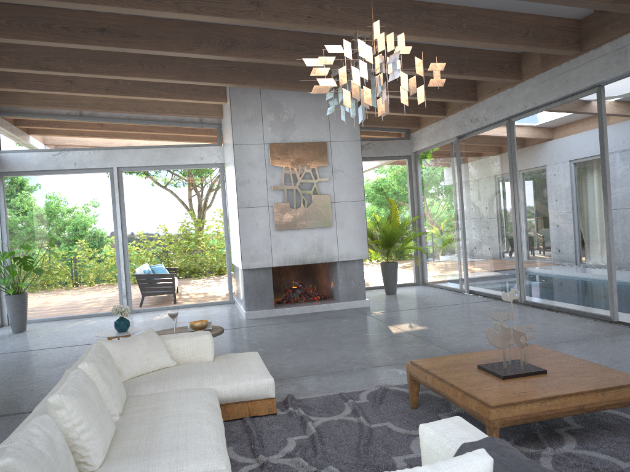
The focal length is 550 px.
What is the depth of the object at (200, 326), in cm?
504.7
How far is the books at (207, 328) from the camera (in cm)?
528.4
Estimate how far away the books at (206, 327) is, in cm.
528.3
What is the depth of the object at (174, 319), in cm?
488.9
